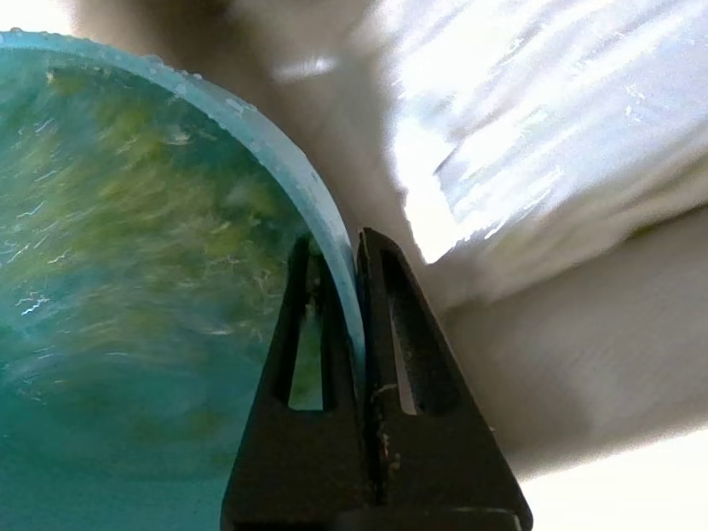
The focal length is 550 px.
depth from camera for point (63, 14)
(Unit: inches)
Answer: ~10.8 in.
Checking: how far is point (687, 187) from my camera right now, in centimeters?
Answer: ~43.6 cm.
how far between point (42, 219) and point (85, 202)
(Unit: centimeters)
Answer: ~1.4 cm.
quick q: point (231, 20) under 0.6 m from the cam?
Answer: Yes.
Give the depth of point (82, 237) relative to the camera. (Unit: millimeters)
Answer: ~146 mm.
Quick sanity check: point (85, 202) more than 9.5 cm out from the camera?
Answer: Yes.
